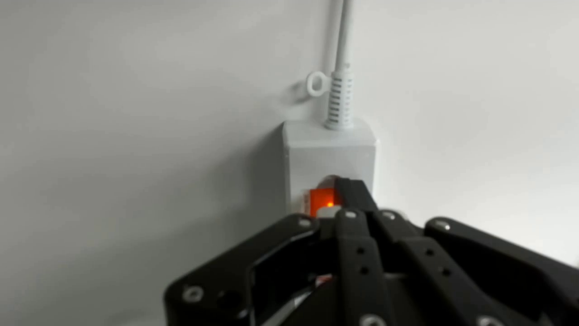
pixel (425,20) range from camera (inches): 6.9
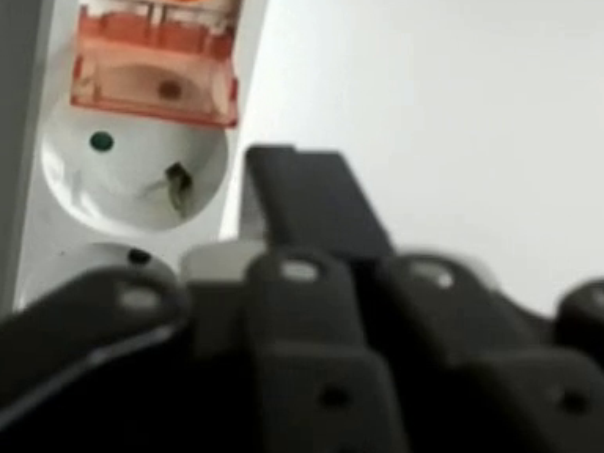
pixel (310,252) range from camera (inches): 5.4
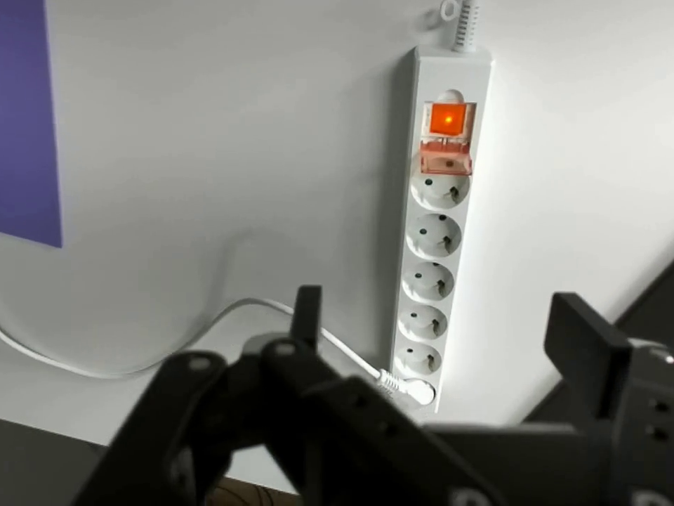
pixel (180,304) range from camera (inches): 19.7
